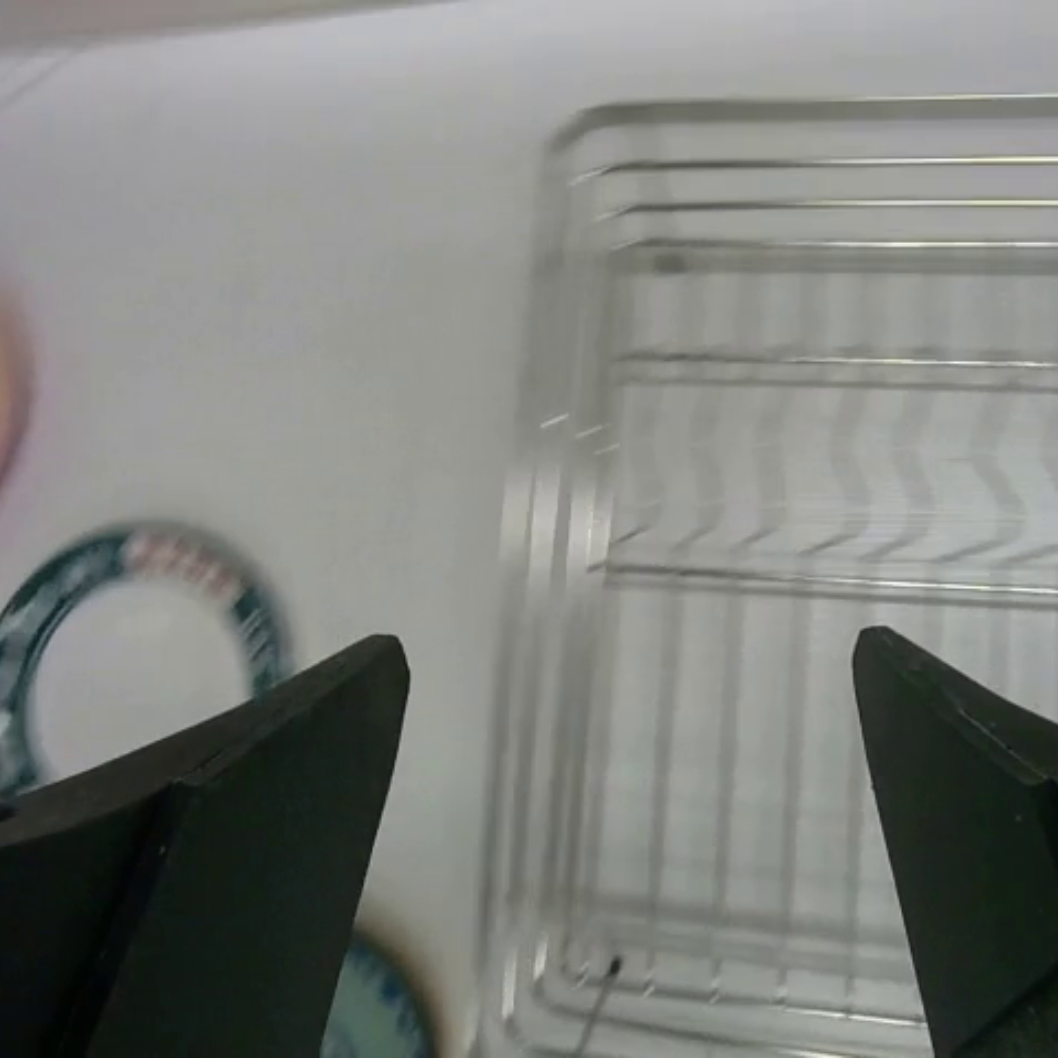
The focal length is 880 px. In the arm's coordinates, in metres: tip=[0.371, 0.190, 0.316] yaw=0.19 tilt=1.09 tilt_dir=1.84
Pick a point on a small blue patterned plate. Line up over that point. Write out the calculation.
Small blue patterned plate: pixel (378, 1019)
Going straight down, the gripper lands at: (739, 696)
Offset right in the picture ≈ -0.182 m
Offset up in the picture ≈ -0.154 m
Picture right, in the arm's axes = (cos(yaw), sin(yaw)) = (cos(0.19), sin(0.19)) = (0.982, 0.189)
Picture up, in the arm's axes = (-sin(yaw), cos(yaw)) = (-0.189, 0.982)
Move = offset right * picture right + offset up * picture up = -0.182 * (0.982, 0.189) + (-0.154) * (-0.189, 0.982) = (-0.150, -0.186) m
Goal = tip + move = (0.371, 0.190) + (-0.150, -0.186) = (0.221, 0.004) m
Distance to move = sqrt((-0.150)^2 + (-0.186)^2) = 0.239 m
Lined up already (within 0.02 m)? 0.239 >= 0.02, so no
